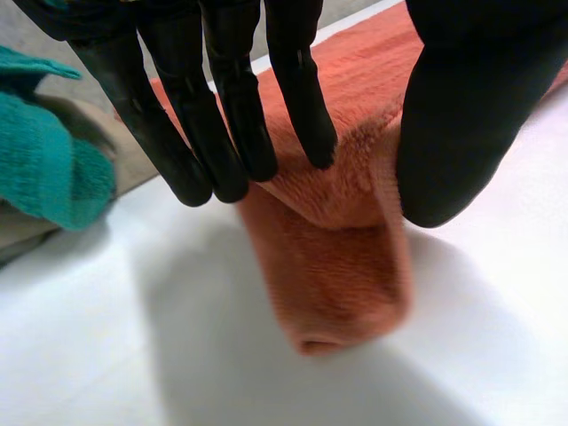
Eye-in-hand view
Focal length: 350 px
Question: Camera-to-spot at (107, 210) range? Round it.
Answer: Roughly 10 in.

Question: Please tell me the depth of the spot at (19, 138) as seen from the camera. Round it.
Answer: Roughly 7 in.

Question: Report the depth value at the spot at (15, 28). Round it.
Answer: Roughly 19 in.

